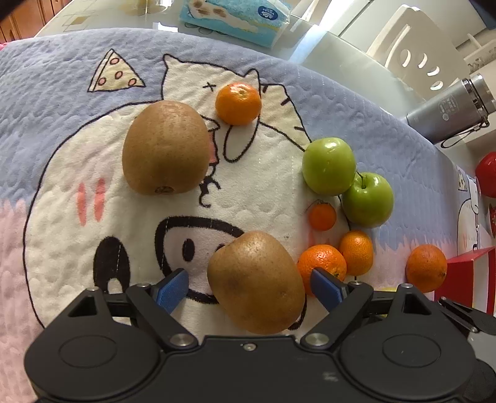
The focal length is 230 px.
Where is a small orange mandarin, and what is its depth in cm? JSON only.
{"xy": [322, 213], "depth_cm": 17.9}
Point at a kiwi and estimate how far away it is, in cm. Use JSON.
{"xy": [166, 156], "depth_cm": 12.0}
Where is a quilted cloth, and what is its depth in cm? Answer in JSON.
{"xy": [74, 227], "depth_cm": 12.7}
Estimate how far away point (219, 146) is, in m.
0.174
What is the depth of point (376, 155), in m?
0.235
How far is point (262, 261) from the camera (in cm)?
12.2
